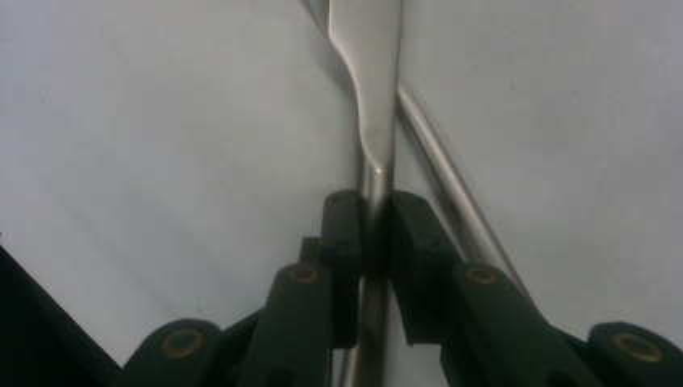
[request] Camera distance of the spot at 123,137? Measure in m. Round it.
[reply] 0.11m.
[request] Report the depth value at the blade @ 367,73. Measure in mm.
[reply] 88mm.
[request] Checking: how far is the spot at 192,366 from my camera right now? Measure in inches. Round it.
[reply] 2in.
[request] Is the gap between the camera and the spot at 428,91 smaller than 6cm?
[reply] Nope.
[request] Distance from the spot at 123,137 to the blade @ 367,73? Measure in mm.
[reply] 82mm.
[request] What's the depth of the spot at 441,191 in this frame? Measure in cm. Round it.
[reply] 10cm.
